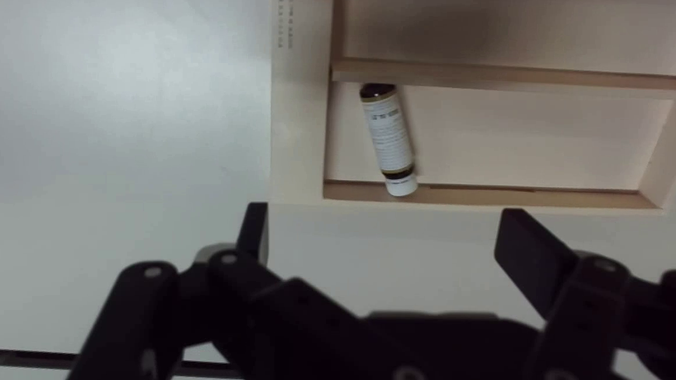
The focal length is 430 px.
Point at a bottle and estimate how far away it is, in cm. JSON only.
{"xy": [379, 96], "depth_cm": 27.3}
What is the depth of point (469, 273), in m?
0.361
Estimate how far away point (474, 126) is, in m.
0.300
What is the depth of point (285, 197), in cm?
29.8
